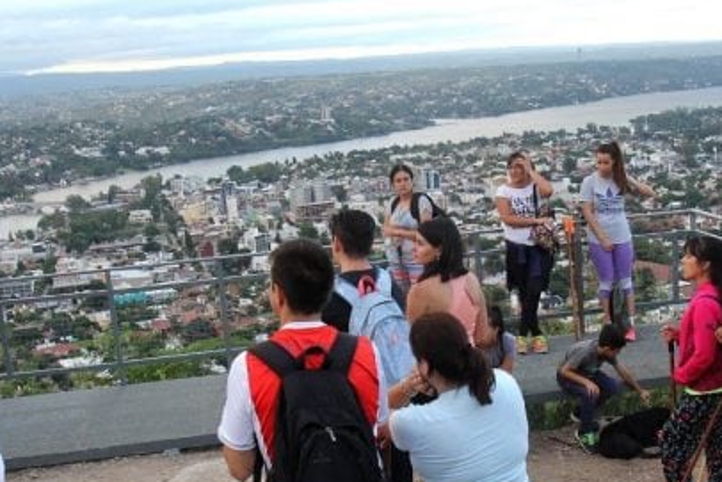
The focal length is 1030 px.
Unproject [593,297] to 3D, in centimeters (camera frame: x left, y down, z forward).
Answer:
(-221, 54, 972)

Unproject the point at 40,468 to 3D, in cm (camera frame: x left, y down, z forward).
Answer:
(218, 155, 706)

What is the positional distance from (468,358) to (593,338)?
4.47m

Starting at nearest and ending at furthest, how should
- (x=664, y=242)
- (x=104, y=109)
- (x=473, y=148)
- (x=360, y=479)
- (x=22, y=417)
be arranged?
(x=360, y=479) → (x=22, y=417) → (x=664, y=242) → (x=473, y=148) → (x=104, y=109)

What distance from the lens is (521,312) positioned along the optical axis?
8.45 meters

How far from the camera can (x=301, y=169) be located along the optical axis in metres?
19.9

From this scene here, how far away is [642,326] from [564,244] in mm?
1478

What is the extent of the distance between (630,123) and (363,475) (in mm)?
33215

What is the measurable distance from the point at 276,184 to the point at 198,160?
35.3ft

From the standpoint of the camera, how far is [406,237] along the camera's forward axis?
7534 mm

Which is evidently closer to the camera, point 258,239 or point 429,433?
point 429,433

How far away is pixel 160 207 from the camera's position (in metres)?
15.7

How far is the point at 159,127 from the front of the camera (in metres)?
33.9

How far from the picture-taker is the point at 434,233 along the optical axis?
16.5 ft

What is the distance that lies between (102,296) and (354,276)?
13.5 feet

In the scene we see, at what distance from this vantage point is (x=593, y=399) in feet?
23.2

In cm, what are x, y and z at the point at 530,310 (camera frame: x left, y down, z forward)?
(-138, 56, 833)

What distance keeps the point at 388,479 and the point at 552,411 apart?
477cm

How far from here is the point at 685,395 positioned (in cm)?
542

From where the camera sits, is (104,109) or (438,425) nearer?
(438,425)

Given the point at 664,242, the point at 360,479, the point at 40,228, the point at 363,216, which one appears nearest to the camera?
the point at 360,479

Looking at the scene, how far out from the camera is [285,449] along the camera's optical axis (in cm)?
297

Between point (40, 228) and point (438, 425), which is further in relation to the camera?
point (40, 228)
